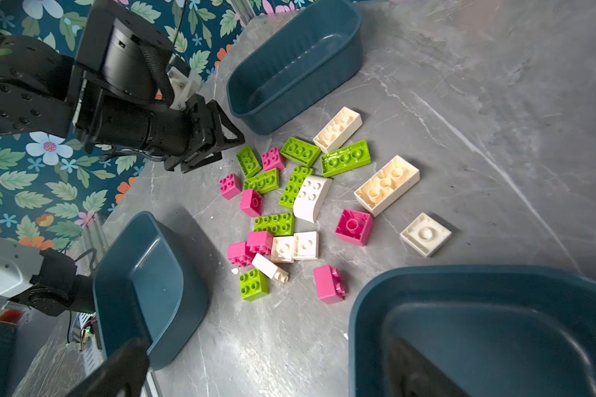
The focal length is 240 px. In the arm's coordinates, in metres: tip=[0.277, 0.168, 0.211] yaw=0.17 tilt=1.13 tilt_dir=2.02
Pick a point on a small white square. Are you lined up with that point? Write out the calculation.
Small white square: at (426, 233)
Where the gripper would land, going straight down: (346, 365)
Offset right in the image ~ 0.088 m
Offset up in the image ~ 0.107 m
Image right, in the arm's axes = (cos(yaw), sin(yaw)) = (cos(0.17), sin(0.17)) = (0.986, 0.169)
Image up, in the arm's axes = (-sin(yaw), cos(yaw)) = (-0.169, 0.986)
Move = offset right * image right + offset up * image up = 0.088 * (0.986, 0.169) + 0.107 * (-0.169, 0.986) = (0.069, 0.120) m
Target = tip + move = (0.277, 0.168) + (0.069, 0.120) = (0.346, 0.288) m
Length of the move = sqrt(0.069**2 + 0.120**2) = 0.138 m
Lined up (within 0.02 m)? 0.138 >= 0.02, so no
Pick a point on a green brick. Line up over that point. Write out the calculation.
Green brick: at (302, 173)
Where the gripper would land, going straight down: (346, 365)
Offset right in the image ~ -0.031 m
Offset up in the image ~ 0.235 m
Image right, in the arm's axes = (cos(yaw), sin(yaw)) = (cos(0.17), sin(0.17)) = (0.986, 0.169)
Image up, in the arm's axes = (-sin(yaw), cos(yaw)) = (-0.169, 0.986)
Move = offset right * image right + offset up * image up = -0.031 * (0.986, 0.169) + 0.235 * (-0.169, 0.986) = (-0.070, 0.226) m
Target = tip + move = (0.277, 0.168) + (-0.070, 0.226) = (0.207, 0.394) m
Length of the move = sqrt((-0.070)**2 + 0.226**2) = 0.237 m
Lined up before moving (within 0.02 m)? 0.237 >= 0.02, so no
